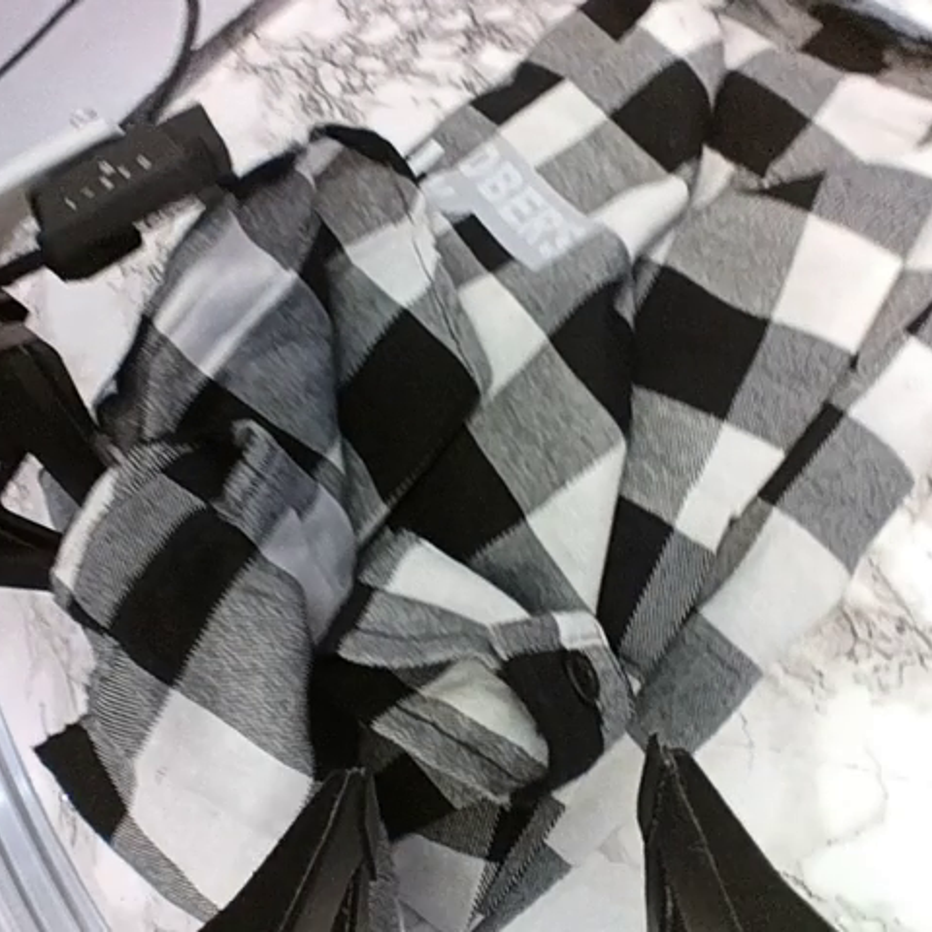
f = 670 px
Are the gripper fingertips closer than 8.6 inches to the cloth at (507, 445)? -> yes
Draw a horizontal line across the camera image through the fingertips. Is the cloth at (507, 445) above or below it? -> above
